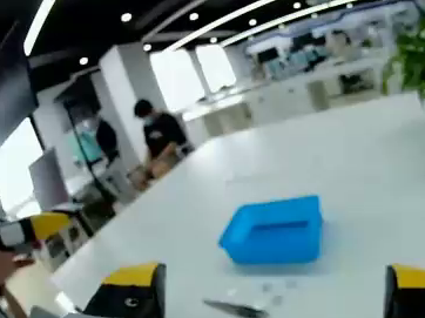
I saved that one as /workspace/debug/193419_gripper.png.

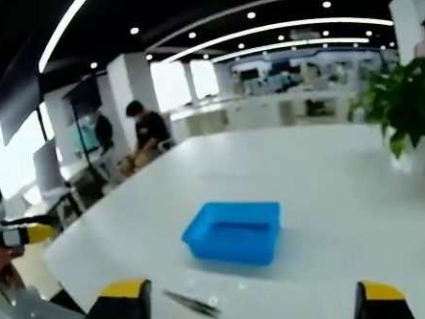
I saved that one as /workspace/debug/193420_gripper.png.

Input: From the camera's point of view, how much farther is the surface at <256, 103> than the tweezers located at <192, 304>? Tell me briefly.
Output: Roughly 236.1 centimeters.
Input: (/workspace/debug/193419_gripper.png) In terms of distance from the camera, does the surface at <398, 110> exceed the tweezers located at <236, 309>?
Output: Yes
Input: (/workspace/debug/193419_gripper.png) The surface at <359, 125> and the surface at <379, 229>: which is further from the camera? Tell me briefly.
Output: That's the surface at <359, 125>.
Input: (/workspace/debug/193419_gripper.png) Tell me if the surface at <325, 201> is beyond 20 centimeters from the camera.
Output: Yes
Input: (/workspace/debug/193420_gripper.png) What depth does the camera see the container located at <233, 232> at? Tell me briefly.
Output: It's roughly 40.8 centimeters from the lens.
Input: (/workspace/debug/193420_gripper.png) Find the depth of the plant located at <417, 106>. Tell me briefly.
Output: Roughly 27.3 centimeters from the viewpoint.
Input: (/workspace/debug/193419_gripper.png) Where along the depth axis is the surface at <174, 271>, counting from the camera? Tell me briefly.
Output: The surface at <174, 271> sits about 42.4 centimeters away.
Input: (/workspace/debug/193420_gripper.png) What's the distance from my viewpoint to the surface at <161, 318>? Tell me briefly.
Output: The camera is 25.1 centimeters from the surface at <161, 318>.
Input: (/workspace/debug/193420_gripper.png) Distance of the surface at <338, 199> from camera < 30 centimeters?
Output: No
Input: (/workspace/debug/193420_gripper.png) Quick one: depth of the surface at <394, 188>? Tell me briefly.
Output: It's roughly 35.6 centimeters from the lens.
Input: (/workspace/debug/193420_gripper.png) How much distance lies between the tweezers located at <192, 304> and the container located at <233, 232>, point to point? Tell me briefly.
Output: 18.0 centimeters
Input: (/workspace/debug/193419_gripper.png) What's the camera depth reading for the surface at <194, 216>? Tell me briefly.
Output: It's about 56.3 centimeters away.
